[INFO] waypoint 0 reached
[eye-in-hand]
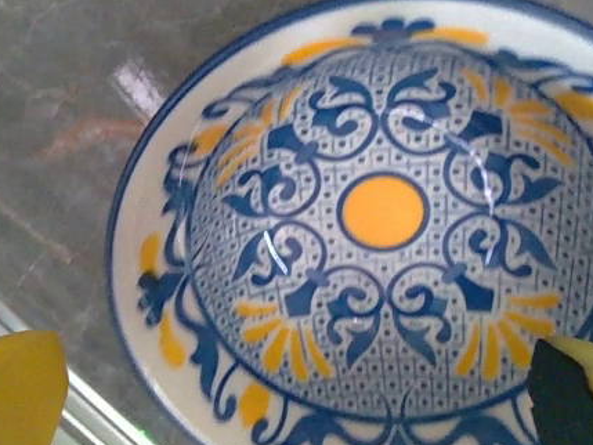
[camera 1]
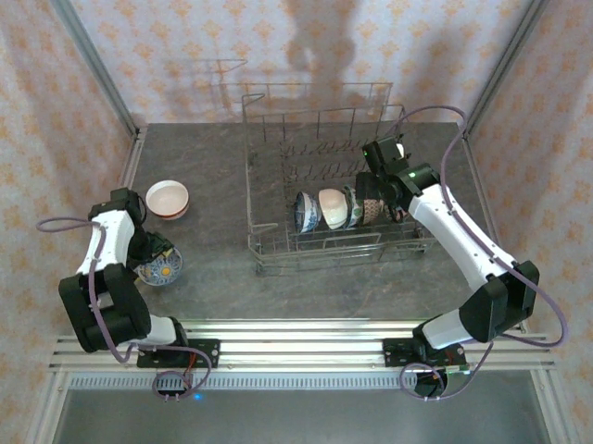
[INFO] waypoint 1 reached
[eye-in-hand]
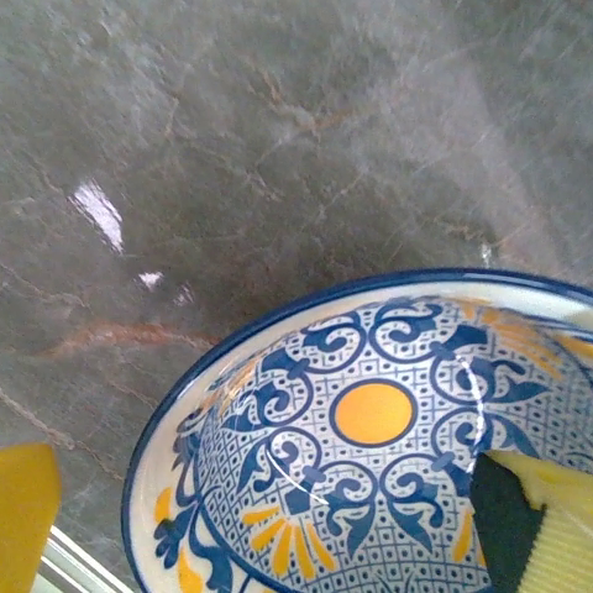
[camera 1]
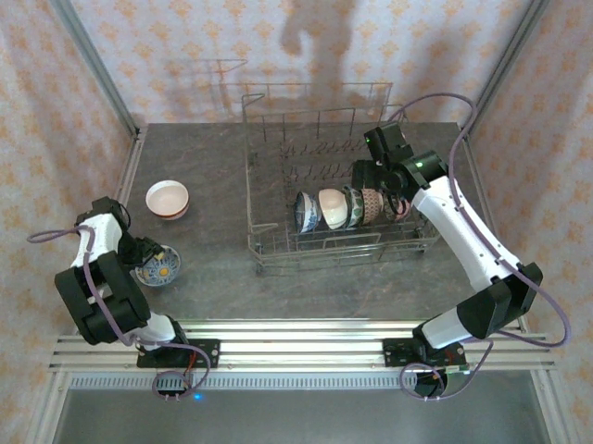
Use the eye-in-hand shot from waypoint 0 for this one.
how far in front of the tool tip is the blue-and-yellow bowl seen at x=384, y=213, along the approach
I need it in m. 0.060
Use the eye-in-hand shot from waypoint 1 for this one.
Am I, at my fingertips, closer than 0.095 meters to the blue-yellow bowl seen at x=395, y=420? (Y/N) Y
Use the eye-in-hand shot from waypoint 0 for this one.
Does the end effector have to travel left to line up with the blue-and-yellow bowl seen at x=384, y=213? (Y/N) N
